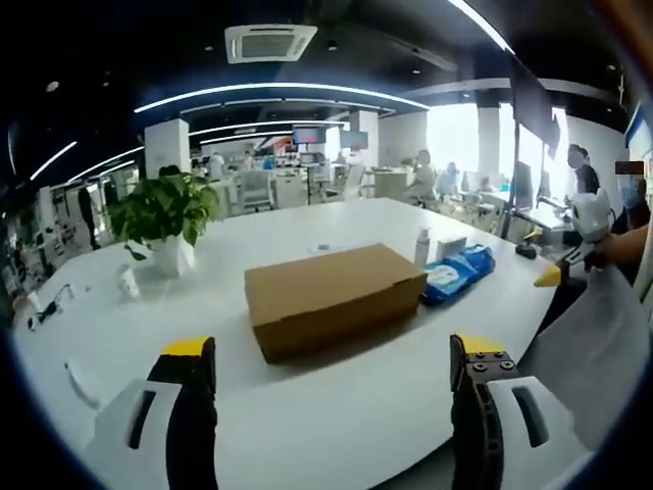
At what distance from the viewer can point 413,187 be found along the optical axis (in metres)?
3.511

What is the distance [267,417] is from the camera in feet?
0.656

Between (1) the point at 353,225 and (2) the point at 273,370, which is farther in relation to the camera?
(1) the point at 353,225

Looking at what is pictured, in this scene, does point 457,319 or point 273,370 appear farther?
point 457,319

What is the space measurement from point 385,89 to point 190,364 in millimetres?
5532

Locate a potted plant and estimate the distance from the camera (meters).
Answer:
[163,219], 0.419 meters

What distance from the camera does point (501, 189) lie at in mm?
3196

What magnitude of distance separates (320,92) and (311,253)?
204.91 inches

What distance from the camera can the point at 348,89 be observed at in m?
3.876

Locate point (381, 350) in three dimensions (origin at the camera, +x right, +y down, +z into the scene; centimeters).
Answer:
(7.5, 17.3, 31.1)

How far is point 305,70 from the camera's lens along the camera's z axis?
3.050 meters

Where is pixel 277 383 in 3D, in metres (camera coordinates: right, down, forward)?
(-0.082, 0.201, 0.254)

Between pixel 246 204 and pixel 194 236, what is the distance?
2767 millimetres

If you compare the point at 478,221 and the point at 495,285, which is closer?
the point at 495,285

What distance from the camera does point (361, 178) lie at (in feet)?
9.526

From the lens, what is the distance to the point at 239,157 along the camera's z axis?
5517 millimetres

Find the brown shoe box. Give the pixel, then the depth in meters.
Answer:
(332,296), 0.305 meters

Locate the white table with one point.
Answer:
(337, 429)

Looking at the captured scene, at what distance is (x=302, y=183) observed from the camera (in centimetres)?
326.6

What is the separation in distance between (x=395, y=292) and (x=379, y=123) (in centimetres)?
732.4
